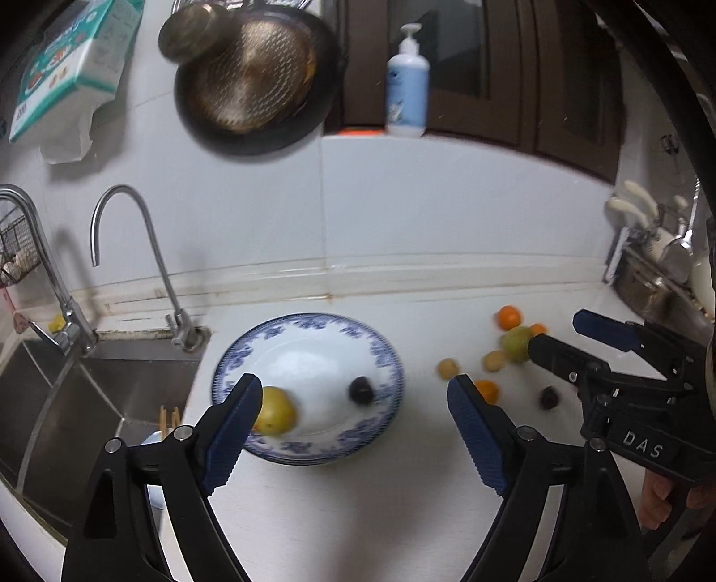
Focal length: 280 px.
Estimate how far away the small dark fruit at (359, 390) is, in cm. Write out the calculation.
Real size ≈ 3.1 cm
Edge pixels: (354, 379), (368, 406)
Size in the image = sqrt((368 - 354)^2 + (406 - 379)^2) = 30 px
Distance from the camera = focal length * real size / size in the image = 280 * 3.1 / 30 = 28.9 cm
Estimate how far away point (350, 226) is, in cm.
39.5
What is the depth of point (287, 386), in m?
0.293
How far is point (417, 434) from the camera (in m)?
0.248
